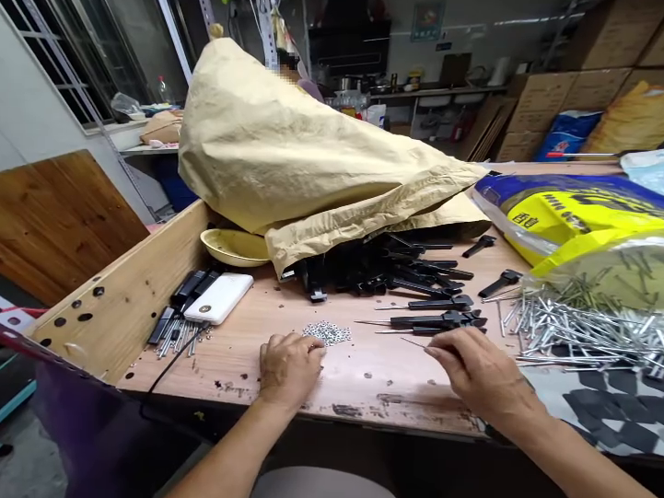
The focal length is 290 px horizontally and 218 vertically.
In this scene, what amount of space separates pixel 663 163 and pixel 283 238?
3.563 feet

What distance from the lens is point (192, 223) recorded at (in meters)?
0.558

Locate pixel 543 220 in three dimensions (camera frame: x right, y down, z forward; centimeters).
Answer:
(38.7, -7.0, 58.4)

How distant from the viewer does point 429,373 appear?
1.318ft

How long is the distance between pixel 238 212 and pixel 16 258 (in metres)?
0.893

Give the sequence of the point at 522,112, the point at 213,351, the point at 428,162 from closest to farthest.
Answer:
the point at 213,351 → the point at 428,162 → the point at 522,112

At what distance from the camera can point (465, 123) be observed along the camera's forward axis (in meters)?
3.370

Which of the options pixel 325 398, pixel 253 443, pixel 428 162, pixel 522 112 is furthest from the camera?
pixel 522 112

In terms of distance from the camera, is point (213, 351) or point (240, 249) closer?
point (213, 351)

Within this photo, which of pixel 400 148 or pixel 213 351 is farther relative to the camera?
pixel 400 148

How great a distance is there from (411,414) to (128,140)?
2.151m

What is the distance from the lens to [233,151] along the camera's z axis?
529 millimetres

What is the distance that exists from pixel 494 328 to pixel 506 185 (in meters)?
0.526

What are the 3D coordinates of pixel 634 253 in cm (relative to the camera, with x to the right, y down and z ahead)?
(60.6, 1.4, 65.2)

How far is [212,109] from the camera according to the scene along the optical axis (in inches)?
21.54

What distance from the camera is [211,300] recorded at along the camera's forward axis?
49.3 centimetres

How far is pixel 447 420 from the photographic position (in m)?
0.348

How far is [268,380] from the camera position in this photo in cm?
34.7

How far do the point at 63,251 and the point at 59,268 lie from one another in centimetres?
8.7

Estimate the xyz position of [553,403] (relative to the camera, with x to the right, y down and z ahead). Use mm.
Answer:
(267, 250, 372)

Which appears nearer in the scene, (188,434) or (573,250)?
(573,250)

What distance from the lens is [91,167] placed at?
1.109 meters

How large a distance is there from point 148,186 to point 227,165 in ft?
5.819
